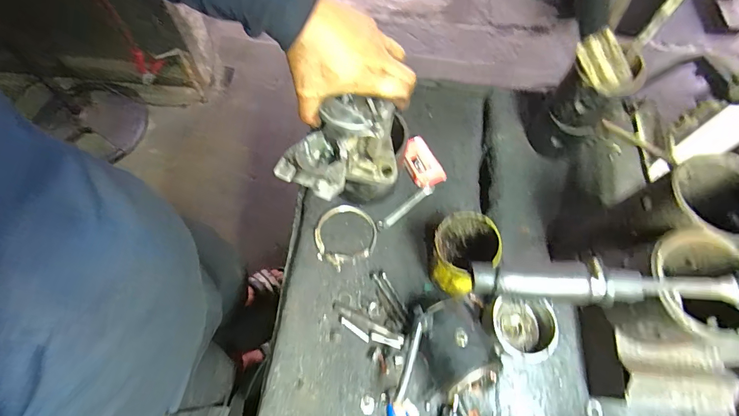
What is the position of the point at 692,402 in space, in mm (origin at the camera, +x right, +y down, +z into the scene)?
(334, 201, 404)

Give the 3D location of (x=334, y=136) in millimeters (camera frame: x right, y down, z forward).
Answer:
(-37, -76, 417)

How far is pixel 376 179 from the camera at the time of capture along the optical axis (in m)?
0.465

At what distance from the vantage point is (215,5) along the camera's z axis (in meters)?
0.350

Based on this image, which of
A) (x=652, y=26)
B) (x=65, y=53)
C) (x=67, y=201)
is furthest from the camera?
(x=65, y=53)

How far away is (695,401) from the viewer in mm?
403

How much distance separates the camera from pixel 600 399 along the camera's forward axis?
0.474 metres

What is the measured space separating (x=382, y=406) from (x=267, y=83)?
128.8cm

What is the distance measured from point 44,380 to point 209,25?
1373 mm

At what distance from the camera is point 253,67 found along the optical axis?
146.6cm

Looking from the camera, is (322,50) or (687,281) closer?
(687,281)

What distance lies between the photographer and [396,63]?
1.357 ft

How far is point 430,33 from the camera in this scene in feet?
6.036

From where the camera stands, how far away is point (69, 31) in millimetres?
1157

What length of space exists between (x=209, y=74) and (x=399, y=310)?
3.995 ft

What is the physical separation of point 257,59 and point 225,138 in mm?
320

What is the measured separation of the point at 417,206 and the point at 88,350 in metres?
0.420

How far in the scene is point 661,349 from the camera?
1.389 ft

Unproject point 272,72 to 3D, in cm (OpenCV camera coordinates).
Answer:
(-35.9, -50.3, 144.5)

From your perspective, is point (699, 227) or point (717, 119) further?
point (717, 119)

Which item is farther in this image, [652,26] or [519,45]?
[519,45]

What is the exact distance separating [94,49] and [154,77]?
0.616 ft

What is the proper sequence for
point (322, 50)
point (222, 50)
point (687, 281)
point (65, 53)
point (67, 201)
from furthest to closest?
point (222, 50)
point (65, 53)
point (322, 50)
point (687, 281)
point (67, 201)
